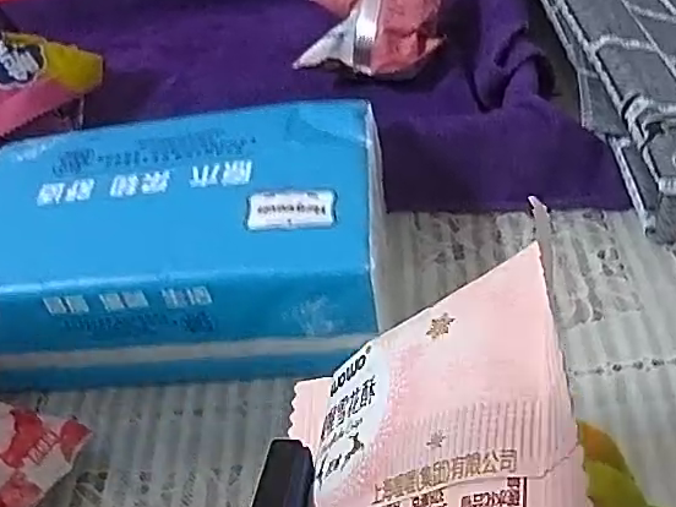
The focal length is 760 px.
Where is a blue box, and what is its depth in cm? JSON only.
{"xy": [217, 241], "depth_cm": 22.1}
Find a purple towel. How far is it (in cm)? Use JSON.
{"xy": [475, 137], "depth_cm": 28.8}
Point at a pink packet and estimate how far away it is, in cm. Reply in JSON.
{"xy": [441, 435], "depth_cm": 8.6}
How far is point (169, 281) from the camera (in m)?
0.22
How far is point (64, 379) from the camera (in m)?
0.25
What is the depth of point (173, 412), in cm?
24.9
